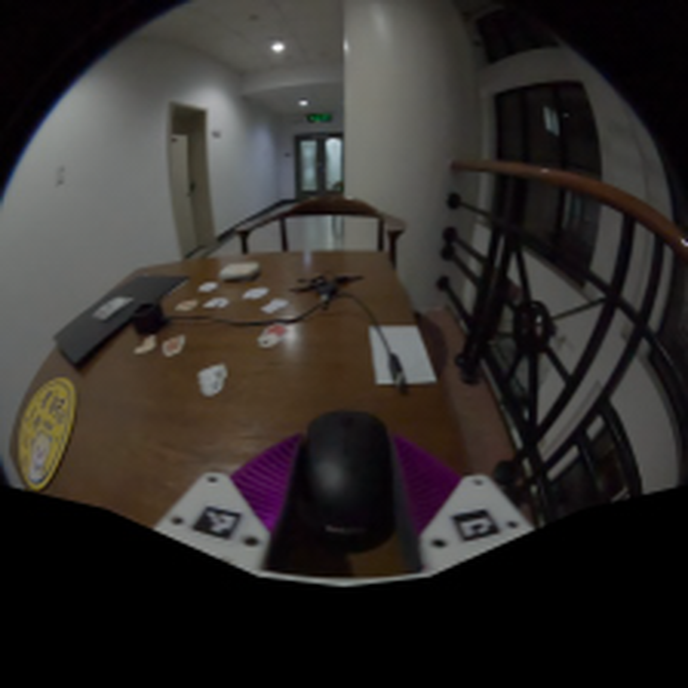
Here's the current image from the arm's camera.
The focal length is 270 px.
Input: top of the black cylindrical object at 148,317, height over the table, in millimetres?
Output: 31 mm
